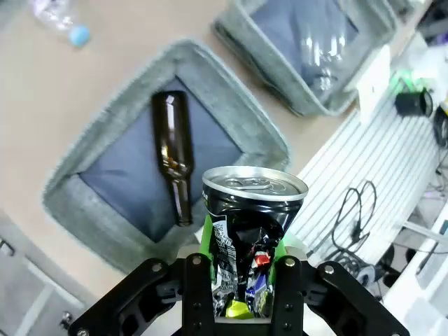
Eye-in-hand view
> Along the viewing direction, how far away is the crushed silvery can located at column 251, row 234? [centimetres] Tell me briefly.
The depth is 11.5 cm.
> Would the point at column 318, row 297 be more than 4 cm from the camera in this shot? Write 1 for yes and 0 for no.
1
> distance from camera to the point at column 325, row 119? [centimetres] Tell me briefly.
That's 43.4 cm.
